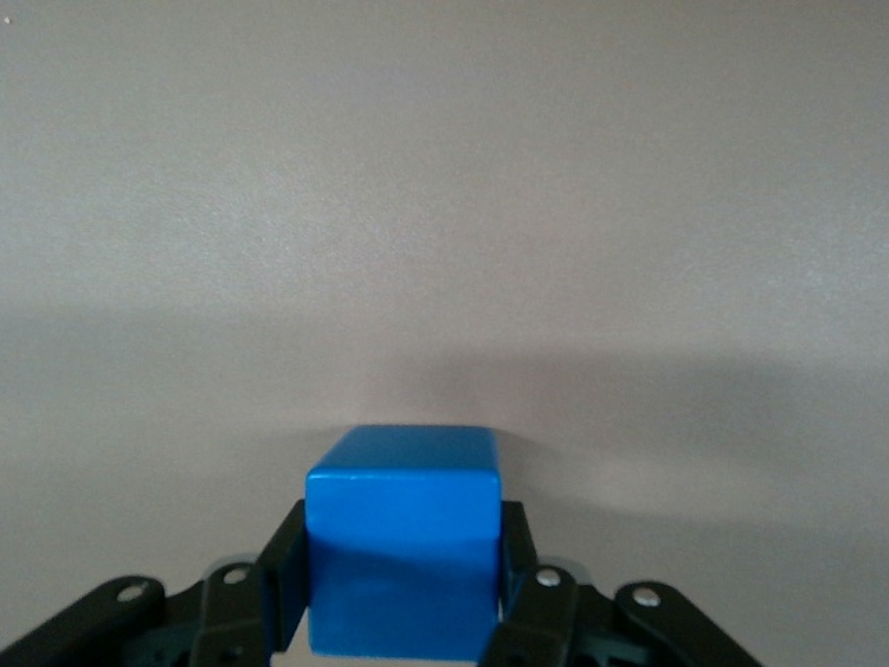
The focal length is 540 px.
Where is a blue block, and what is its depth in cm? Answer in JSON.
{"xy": [403, 499], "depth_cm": 13.4}
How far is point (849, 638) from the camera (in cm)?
17.2
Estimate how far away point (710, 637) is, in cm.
9.5
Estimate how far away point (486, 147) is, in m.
0.17
